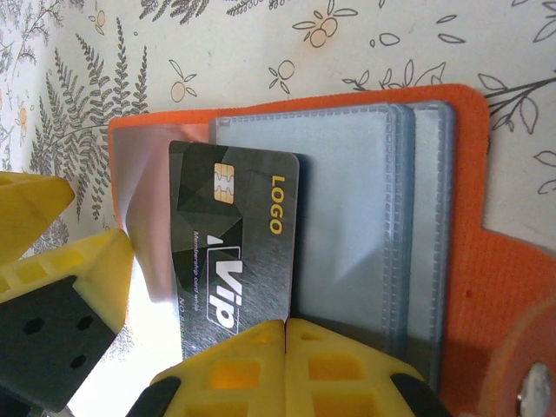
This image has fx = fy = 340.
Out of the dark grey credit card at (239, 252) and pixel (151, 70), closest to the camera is the dark grey credit card at (239, 252).
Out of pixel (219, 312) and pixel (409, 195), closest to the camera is pixel (409, 195).
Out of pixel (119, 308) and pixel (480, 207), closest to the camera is pixel (480, 207).
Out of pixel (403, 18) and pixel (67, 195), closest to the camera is pixel (403, 18).
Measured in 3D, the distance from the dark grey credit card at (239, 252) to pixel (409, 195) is 4.9 cm.
